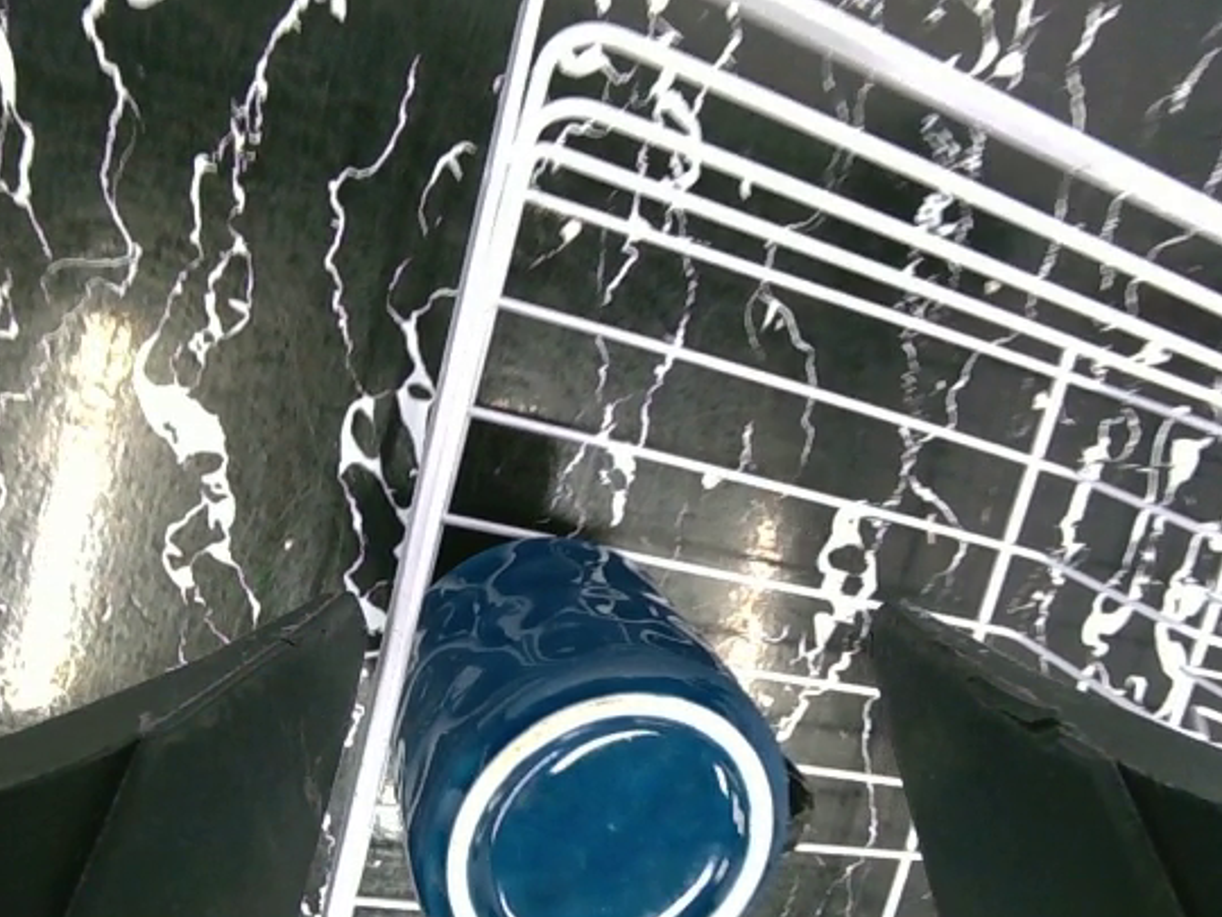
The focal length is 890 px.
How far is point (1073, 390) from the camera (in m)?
0.332
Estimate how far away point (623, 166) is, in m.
0.262
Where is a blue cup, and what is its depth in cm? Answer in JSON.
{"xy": [596, 780], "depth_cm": 17.8}
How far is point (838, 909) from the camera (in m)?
0.338
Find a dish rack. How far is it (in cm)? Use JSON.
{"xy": [1130, 408], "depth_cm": 34.2}
